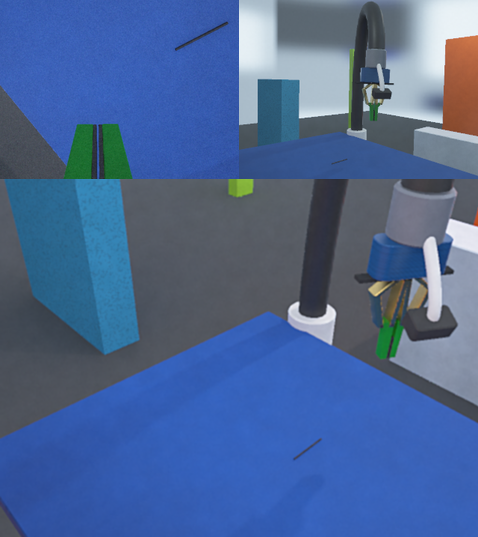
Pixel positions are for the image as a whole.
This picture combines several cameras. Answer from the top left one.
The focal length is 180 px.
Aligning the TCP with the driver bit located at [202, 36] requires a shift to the right.
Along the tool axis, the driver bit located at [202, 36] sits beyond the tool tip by 11.6 cm.
